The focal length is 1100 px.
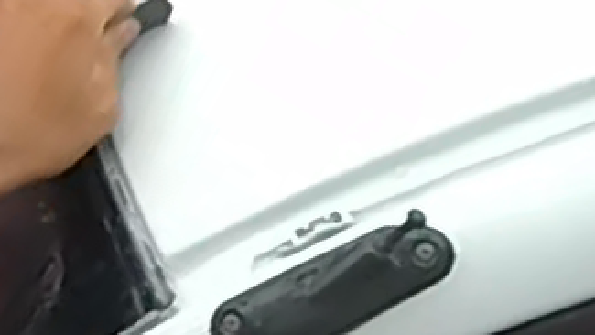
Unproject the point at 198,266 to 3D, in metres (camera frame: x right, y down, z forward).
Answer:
(-0.043, 0.043, 0.479)

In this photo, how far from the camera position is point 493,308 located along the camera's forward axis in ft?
1.458

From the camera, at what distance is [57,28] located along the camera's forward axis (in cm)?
48.0

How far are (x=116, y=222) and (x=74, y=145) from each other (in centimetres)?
4.0

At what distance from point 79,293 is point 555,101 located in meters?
0.225

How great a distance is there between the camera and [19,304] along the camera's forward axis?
50.5cm

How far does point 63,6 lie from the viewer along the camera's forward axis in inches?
18.96

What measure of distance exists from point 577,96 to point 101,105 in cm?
21.2

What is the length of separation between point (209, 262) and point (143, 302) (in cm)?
3.3

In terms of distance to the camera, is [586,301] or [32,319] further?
[32,319]

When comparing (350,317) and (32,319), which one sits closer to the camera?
(350,317)

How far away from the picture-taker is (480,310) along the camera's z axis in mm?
445

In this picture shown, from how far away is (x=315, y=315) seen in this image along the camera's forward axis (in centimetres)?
43.0

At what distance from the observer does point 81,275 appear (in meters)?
0.495

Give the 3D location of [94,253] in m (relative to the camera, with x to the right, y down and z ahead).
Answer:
(-0.092, 0.039, 0.498)

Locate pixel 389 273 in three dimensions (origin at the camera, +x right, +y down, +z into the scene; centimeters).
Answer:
(3.5, 4.1, 42.8)

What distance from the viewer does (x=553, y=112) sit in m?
0.468

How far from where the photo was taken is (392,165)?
0.472 metres

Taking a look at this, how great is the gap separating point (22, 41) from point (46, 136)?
0.043 meters

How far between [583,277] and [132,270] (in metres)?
0.189
